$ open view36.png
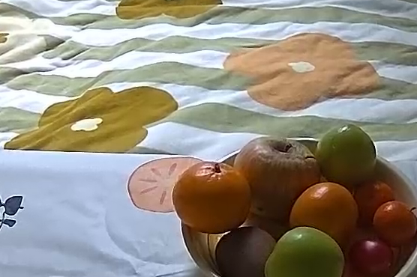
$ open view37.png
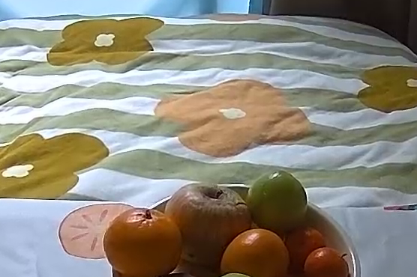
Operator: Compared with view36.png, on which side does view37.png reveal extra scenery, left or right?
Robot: Right.
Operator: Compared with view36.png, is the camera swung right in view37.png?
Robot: Yes.
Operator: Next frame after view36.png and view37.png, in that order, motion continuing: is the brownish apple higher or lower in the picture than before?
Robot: Lower.
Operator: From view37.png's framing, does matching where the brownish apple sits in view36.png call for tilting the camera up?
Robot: No.
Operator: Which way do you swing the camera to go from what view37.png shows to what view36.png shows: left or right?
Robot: Left.
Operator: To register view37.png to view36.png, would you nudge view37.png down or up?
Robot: Up.
